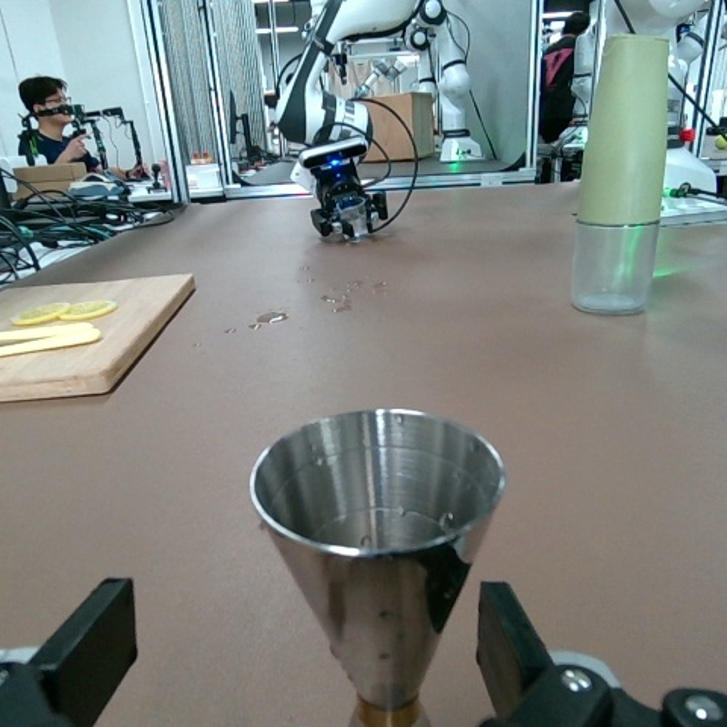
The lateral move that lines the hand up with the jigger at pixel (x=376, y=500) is 17 millimeters right.
